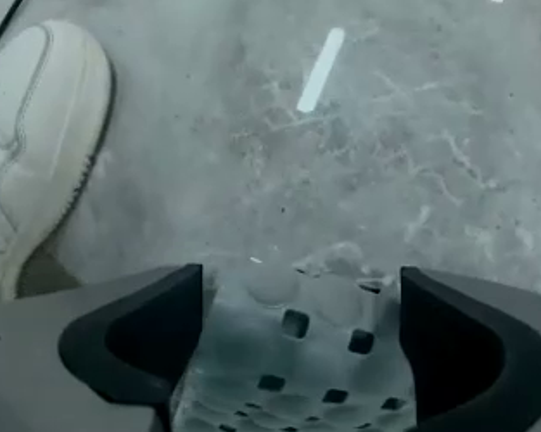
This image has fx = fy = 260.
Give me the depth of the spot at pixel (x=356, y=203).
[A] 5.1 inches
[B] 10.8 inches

A

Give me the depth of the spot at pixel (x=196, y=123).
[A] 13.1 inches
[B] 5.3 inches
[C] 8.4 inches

B

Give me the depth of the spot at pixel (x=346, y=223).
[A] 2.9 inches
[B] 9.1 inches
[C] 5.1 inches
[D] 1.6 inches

C

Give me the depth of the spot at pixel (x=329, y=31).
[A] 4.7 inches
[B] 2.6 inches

A

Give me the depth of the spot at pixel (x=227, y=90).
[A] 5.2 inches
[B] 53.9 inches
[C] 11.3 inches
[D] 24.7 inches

A

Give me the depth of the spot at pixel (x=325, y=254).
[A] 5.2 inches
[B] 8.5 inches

A

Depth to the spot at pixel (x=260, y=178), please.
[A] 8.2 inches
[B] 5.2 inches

B

